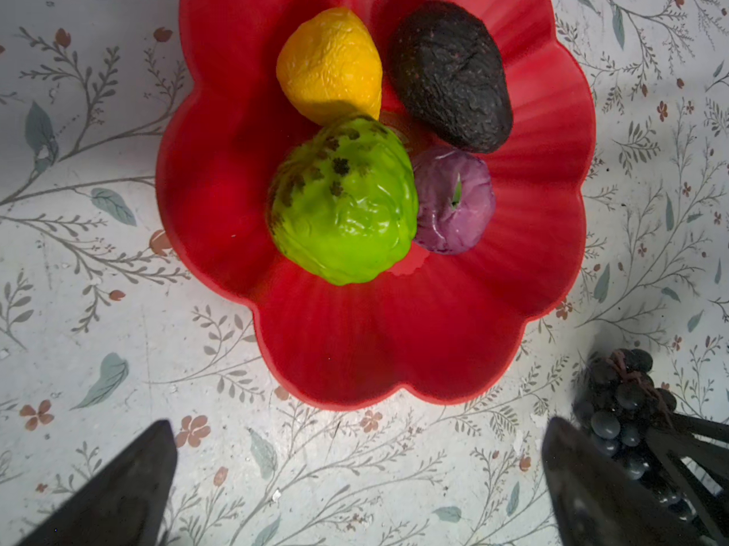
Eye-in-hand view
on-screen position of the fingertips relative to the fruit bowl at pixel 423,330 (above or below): below
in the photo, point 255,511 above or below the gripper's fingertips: below
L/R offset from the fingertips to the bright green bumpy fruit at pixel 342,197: left by 0.4 centimeters
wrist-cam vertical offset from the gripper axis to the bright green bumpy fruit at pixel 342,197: up by 2.4 centimeters
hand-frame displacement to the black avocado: right by 4.9 centimeters, up by 6.8 centimeters, forward by 15.4 centimeters
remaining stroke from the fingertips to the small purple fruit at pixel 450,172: 12.9 centimeters
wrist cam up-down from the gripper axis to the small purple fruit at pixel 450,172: up by 1.8 centimeters
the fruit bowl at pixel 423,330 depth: 23.2 centimeters
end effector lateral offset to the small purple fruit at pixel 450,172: right by 5.1 centimeters
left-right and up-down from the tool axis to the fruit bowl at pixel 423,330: right by 4.2 centimeters, down by 7.2 centimeters
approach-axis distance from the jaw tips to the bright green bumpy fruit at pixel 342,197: 8.5 centimeters
